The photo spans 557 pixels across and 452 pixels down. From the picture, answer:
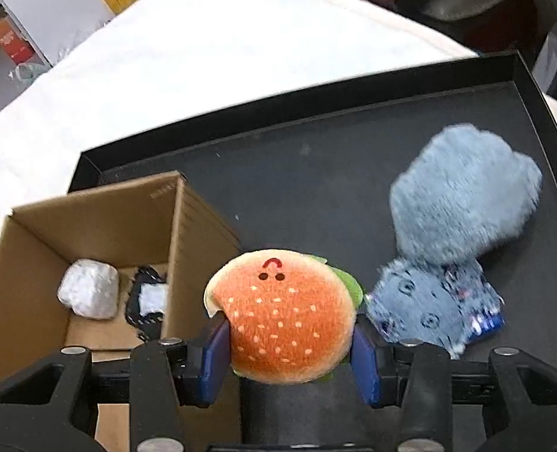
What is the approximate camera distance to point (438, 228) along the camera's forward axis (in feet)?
0.733

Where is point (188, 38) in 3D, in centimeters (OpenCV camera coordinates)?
(-11.6, -23.7, 51.7)

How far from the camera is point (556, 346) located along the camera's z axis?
225mm

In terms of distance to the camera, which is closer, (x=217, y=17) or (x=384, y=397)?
(x=384, y=397)

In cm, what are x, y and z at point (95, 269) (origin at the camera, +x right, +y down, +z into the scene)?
(-13.8, 3.4, 31.3)

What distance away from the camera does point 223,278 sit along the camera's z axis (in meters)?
0.140

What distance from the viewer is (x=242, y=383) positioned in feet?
0.909

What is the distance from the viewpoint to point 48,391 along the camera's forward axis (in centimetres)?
8.1

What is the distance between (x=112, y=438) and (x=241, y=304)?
0.700 feet

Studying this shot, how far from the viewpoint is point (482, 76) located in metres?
0.320

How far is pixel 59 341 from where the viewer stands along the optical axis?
0.307 m

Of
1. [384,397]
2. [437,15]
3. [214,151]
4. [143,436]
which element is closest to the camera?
[143,436]

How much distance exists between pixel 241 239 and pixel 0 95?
78.44 inches

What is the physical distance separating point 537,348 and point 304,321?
7.40 inches

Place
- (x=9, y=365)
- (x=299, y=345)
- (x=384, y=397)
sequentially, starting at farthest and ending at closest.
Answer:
(x=9, y=365)
(x=299, y=345)
(x=384, y=397)

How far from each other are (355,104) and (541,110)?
0.150 meters

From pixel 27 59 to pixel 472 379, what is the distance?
2.306 metres

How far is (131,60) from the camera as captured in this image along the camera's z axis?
0.543 metres

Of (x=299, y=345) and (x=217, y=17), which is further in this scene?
(x=217, y=17)

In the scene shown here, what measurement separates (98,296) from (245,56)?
0.966 ft

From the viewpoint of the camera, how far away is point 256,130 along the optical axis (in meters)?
0.378

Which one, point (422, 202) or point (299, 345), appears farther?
point (422, 202)

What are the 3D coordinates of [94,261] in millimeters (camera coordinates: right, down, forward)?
(-144, 28, 326)
